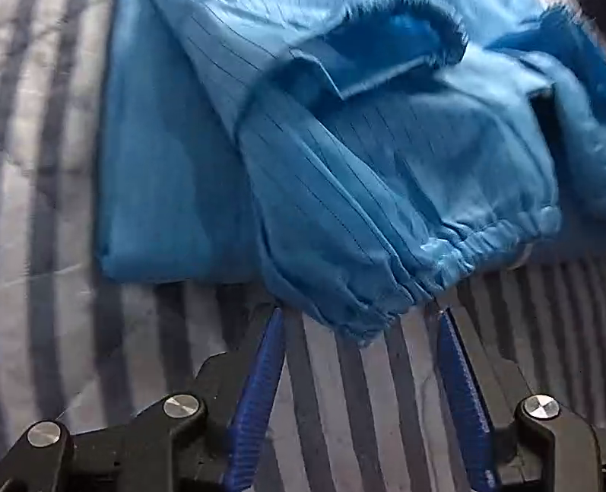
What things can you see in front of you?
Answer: I can see blue fabric with thin dark stripes and a gathered edge, a striped cloth beneath it, and two gripper fingers with blue pads.
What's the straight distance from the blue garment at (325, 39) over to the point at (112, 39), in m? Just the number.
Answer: 0.088
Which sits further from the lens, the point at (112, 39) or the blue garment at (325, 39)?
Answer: point at (112, 39)
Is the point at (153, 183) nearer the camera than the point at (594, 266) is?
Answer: yes
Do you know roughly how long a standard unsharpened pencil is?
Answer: A standard unsharpened pencil is about 19 centimetres long.
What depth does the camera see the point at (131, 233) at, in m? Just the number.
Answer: 0.144
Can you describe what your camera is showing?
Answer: My open gripper is reaching toward the gathered edge of some blue pinstriped fabric lying on a striped cloth.
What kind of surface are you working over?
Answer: A cloth with light and dark stripes
